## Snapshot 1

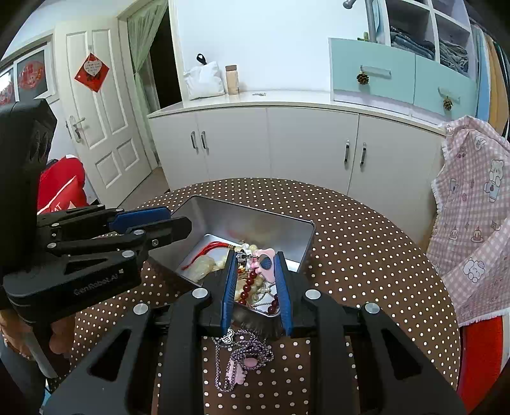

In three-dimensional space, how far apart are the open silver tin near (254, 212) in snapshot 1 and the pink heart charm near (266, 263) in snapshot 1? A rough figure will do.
0.05 metres.
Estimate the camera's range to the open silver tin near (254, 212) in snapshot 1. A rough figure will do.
0.19 metres.
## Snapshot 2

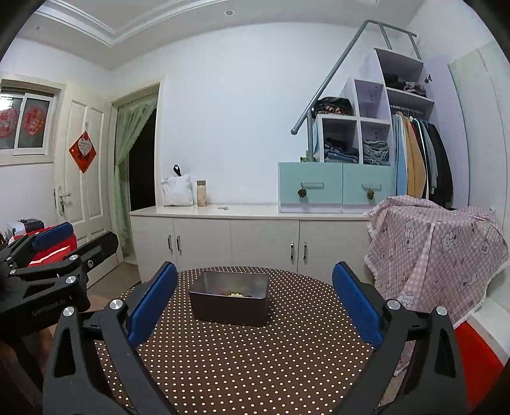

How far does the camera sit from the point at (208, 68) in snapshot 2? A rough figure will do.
1.40 metres.
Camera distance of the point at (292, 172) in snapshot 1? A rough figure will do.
0.87 metres.
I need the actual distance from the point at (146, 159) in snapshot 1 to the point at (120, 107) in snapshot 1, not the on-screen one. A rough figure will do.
0.70 metres.
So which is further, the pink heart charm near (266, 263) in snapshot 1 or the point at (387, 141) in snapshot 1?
The point at (387, 141) in snapshot 1.
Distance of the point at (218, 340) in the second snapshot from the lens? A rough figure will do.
0.28 metres.
